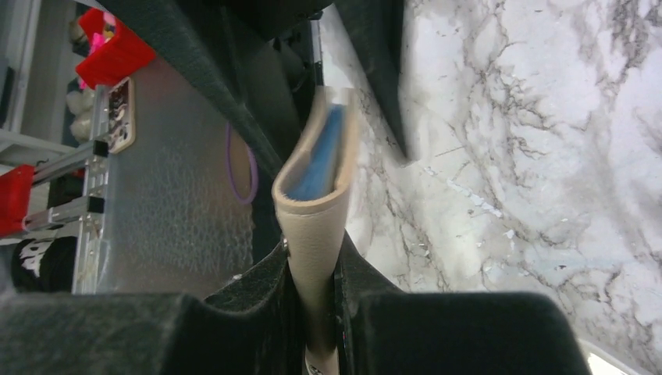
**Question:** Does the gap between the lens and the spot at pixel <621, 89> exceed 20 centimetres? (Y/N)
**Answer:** Y

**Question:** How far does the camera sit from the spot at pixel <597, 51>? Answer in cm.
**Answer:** 29.3 centimetres from the camera.

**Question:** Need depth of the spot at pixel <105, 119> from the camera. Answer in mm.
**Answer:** Roughly 692 millimetres from the viewpoint.

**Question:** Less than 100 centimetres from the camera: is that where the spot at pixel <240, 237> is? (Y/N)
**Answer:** Y

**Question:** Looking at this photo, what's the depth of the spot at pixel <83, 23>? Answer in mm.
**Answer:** Depth: 656 millimetres.

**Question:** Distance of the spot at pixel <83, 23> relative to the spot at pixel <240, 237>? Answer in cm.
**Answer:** The distance is about 57.1 centimetres.

